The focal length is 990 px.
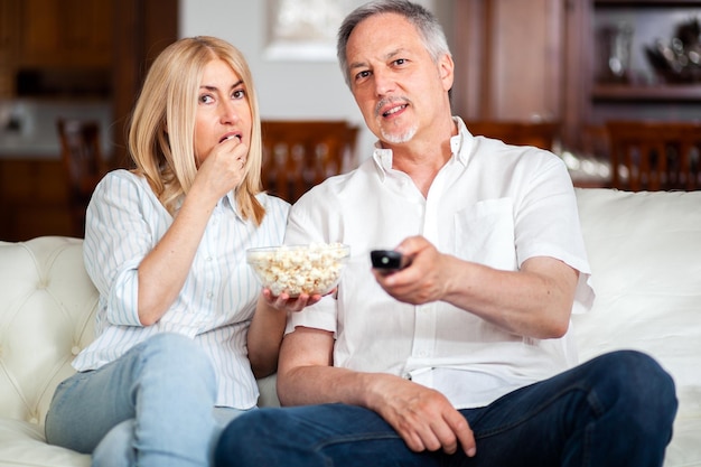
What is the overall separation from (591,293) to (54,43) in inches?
227

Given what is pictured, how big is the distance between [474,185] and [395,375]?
1.38 ft

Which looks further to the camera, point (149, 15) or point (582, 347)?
point (149, 15)

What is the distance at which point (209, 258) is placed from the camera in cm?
196

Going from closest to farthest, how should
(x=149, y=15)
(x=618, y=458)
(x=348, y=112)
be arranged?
(x=618, y=458) → (x=348, y=112) → (x=149, y=15)

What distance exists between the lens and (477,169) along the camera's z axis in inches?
76.7

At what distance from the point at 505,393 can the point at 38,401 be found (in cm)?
100

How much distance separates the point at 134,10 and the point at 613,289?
4.57 m

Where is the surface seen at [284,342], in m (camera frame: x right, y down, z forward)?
(-0.13, 0.21, 1.93)

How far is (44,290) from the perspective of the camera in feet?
7.16

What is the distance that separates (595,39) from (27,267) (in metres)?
3.83

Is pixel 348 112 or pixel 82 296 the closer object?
pixel 82 296

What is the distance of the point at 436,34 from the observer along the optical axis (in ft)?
6.72

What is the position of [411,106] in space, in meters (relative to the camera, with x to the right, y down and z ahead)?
(0.12, -0.25, 1.97)

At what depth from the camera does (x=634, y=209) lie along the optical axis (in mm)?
2189

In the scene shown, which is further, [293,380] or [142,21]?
[142,21]

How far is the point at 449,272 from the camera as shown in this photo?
1.54 meters

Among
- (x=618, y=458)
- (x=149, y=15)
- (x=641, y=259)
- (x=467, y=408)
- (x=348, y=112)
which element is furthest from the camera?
(x=149, y=15)

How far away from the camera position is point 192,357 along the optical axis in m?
1.58

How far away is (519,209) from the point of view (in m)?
1.86

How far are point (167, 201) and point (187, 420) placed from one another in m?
0.59

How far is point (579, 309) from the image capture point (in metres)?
1.91

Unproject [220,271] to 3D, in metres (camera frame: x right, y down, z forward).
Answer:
(-0.26, 0.08, 1.95)
